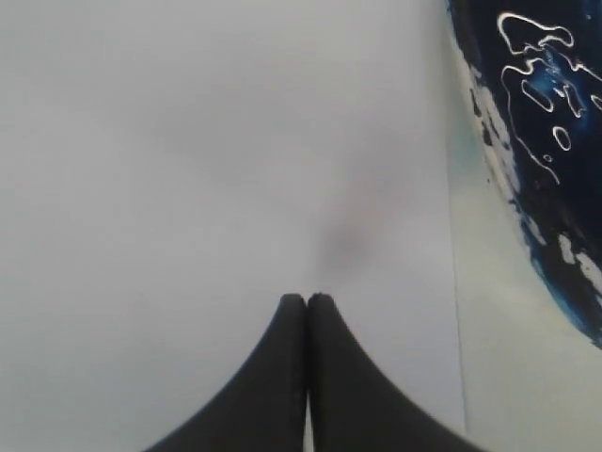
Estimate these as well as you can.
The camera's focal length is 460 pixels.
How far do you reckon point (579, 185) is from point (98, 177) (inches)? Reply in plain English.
Estimated: 6.4 in.
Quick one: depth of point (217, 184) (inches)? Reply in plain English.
About 5.9 in.
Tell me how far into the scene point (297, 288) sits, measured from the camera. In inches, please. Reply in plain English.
The depth is 5.8 in.
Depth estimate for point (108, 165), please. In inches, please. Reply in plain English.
Depth: 5.8 in.
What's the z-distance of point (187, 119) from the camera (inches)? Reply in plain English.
Depth: 6.1 in.
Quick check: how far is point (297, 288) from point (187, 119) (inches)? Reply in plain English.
roughly 2.6 in
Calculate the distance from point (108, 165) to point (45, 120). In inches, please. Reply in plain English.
I get 1.0 in.
